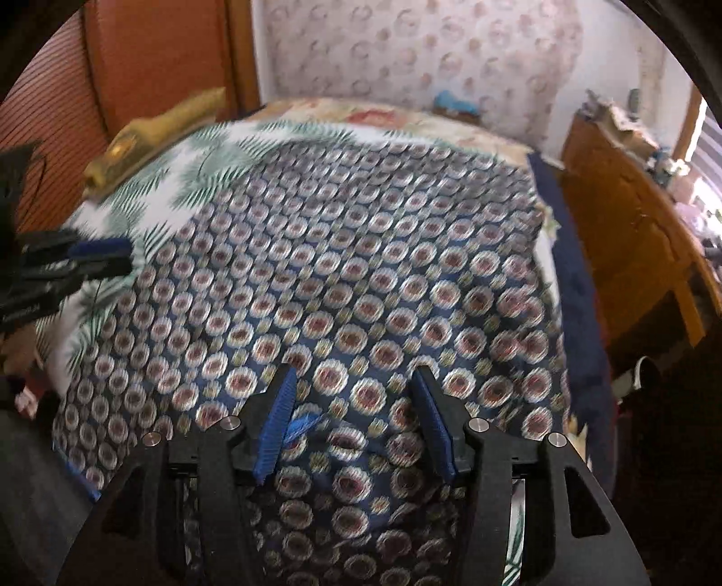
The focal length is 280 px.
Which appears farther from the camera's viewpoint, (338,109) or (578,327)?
(338,109)

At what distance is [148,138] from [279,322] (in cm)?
42.3

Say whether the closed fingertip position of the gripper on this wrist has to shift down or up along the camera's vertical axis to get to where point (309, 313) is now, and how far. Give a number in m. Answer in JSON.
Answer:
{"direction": "up", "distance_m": 0.029}

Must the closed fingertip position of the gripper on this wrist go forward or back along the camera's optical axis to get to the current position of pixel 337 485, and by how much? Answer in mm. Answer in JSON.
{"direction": "back", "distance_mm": 29}

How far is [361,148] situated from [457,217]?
0.124 metres

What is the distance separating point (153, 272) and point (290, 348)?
13.3cm

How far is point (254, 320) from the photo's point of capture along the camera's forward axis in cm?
15.4

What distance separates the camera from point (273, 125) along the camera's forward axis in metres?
0.364

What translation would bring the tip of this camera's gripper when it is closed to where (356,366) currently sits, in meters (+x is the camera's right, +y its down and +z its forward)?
(0.000, -0.003, 0.006)

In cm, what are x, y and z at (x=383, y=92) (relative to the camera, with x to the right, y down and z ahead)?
(21.4, -150.7, 160.8)

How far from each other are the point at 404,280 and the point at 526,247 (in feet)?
0.279

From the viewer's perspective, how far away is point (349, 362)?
5.38 inches

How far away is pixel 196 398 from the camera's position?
11.9 cm

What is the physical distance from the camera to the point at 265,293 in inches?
6.55

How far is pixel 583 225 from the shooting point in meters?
1.179

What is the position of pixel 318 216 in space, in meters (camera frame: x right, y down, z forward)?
(-0.027, -0.063, 0.205)

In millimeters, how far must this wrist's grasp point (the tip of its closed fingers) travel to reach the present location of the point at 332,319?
37

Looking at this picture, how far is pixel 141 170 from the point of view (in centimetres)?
32.0

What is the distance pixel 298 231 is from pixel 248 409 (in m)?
0.144

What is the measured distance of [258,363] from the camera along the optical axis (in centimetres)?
13.6

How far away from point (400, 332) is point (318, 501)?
0.311 ft

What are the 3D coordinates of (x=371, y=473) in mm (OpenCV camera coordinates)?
(8, 76, 105)

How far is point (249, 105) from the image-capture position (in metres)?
1.190

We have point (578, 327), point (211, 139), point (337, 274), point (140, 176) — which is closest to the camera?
point (337, 274)

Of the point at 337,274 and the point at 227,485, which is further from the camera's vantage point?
the point at 337,274

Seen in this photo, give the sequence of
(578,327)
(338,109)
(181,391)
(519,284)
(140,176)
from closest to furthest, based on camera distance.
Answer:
1. (181,391)
2. (519,284)
3. (140,176)
4. (578,327)
5. (338,109)

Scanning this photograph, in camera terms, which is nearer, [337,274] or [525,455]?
[525,455]
